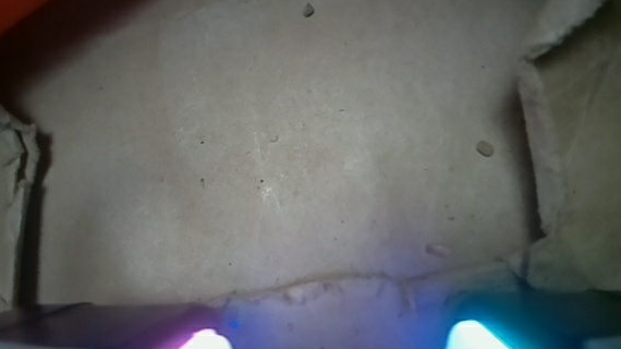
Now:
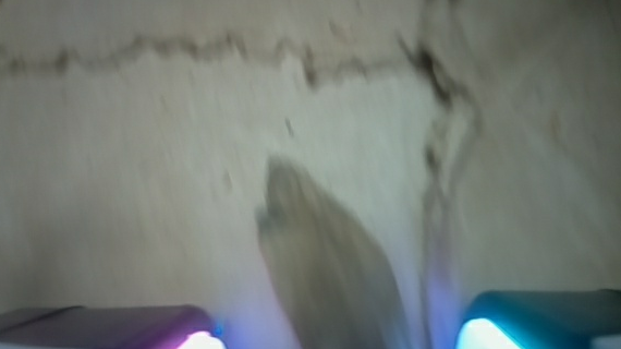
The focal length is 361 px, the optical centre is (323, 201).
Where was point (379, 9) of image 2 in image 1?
[473, 219]
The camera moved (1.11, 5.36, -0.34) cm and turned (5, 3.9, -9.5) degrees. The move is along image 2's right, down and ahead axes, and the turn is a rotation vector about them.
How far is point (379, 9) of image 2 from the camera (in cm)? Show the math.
Match in image 1: (473, 219)
Lens distortion: small
Without the rotation = (473, 219) rotated by (-5, -3.9, 9.5) degrees = (439, 272)
Parallax in y = 272 - 9 = 263 px
Pixels from centre = 272 - 201 = 71 px
Depth = (focal length * move down - pixels from centre * move ahead) / parallax = (361 * 5.36 - 71 * (-0.34)) / 263 = (1934.96 - (-24.14)) / 263 = 1959.1 / 263 = 7.4 cm
